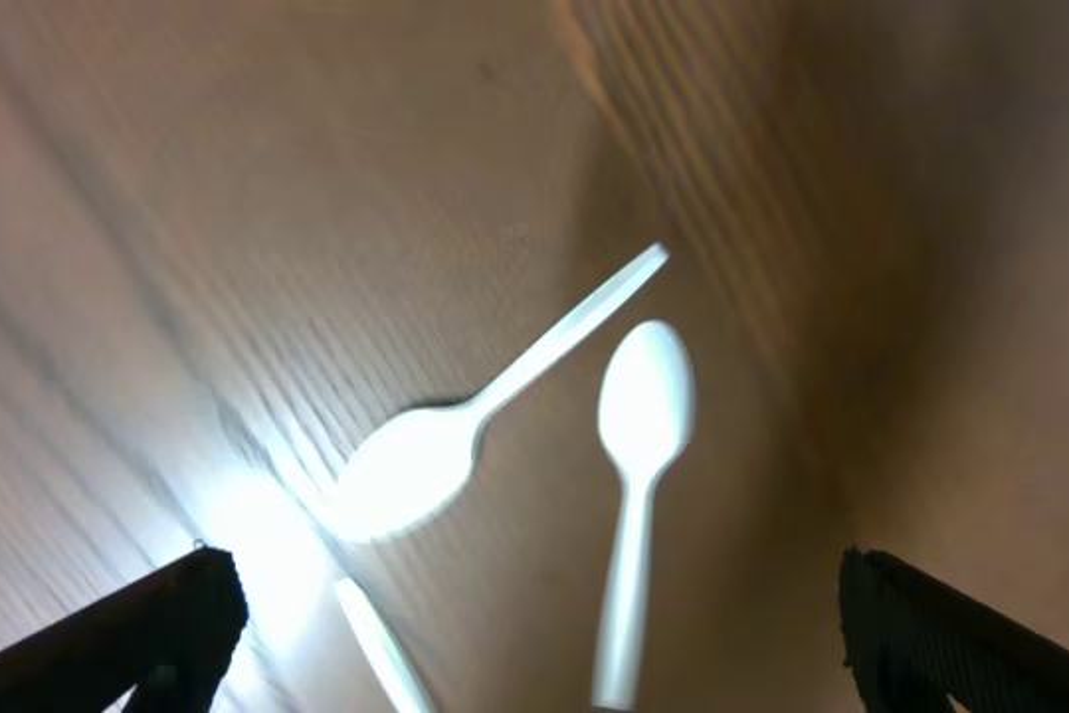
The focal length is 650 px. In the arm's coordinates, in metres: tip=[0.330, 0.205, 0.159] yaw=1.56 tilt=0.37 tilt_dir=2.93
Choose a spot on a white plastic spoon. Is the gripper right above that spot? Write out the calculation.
White plastic spoon: pixel (650, 387)
Spot straight below the gripper: (498, 402)
Offset right in the picture ≈ 0.063 m
Offset up in the picture ≈ 0.007 m
Picture right, in the arm's axes = (cos(yaw), sin(yaw)) = (cos(1.56), sin(1.56)) = (0.011, 1.000)
Picture up, in the arm's axes = (-sin(yaw), cos(yaw)) = (-1.000, 0.011)
Move = offset right × picture right + offset up × picture up = 0.063 × (0.011, 1.000) + 0.007 × (-1.000, 0.011) = (-0.006, 0.063) m
New position = tip + move = (0.330, 0.205) + (-0.006, 0.063) = (0.324, 0.268) m
Distance to move = √((-0.006)² + 0.063²) = 0.063 m
Lined up (within 0.02 m)? 0.063 ≥ 0.02, so no
